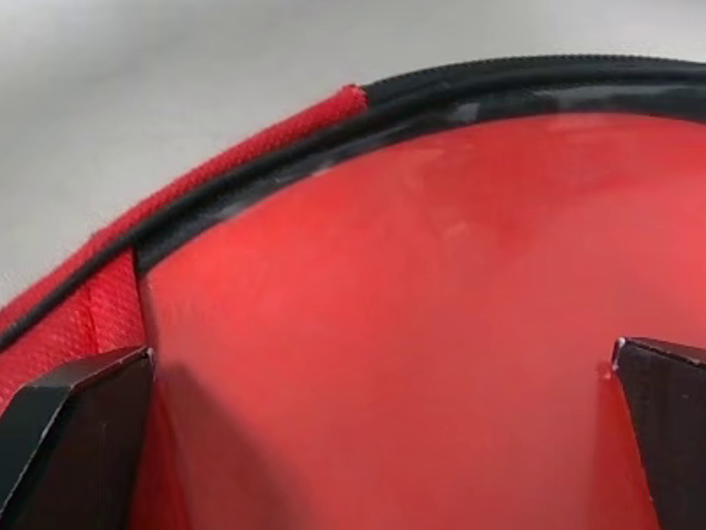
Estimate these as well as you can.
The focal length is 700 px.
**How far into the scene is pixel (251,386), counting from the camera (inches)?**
4 inches

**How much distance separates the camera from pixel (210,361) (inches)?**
4 inches

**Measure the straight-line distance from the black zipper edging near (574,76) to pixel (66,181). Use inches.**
4 inches

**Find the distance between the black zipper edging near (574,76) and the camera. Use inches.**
5 inches

